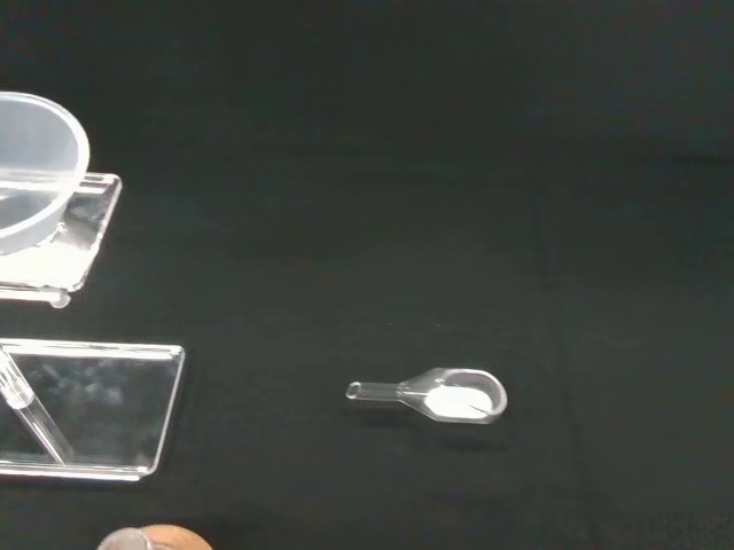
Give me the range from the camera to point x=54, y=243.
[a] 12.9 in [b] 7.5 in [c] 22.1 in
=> [a]
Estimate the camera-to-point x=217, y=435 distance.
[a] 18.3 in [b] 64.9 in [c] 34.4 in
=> [a]
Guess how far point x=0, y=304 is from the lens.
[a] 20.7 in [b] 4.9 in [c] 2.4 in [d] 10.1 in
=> [a]
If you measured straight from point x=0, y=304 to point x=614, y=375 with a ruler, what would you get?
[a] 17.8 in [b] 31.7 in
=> [a]
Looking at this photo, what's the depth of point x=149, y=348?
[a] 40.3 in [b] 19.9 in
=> [b]
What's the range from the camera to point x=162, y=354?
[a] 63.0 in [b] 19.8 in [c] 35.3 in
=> [b]
